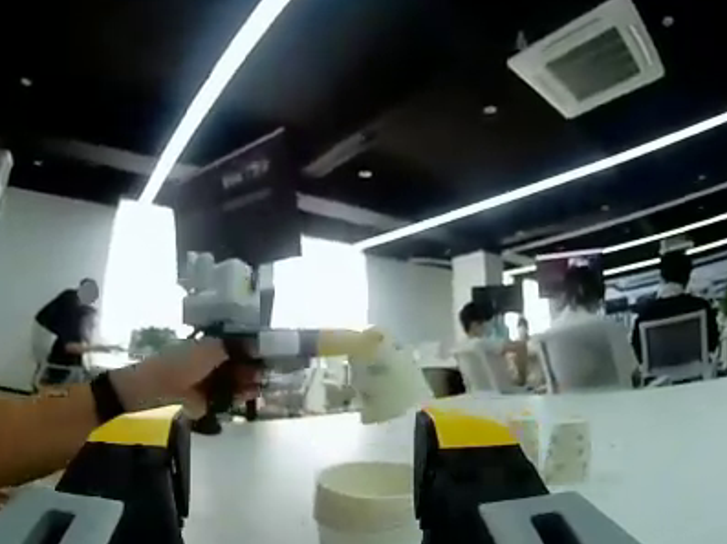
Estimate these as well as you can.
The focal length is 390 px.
Guess how far the surface at <497, 76> is from the lens. Use a full sentence.
The camera is separated from the surface at <497, 76> by 2.83 meters.
At what distance from the camera does the surface at <392, 108> appear? Use a full sentence.
From where the picture was taken, the surface at <392, 108> is about 3.36 meters away.
Tell me if the surface at <363, 308> is beyond 2.5 meters from the camera. (Y/N)
Y
closest to cam between the surface at <226, 239> and the surface at <180, 87>? Use a full sentence.
For the surface at <226, 239> versus the surface at <180, 87>, closer to the camera is the surface at <226, 239>.
Is distance camera to the surface at <259, 163> smaller than 0.5 meters? (Y/N)
N
what depth is the surface at <599, 345> at
Use a full sentence.
Measured from the camera, the surface at <599, 345> is 1.44 meters away.
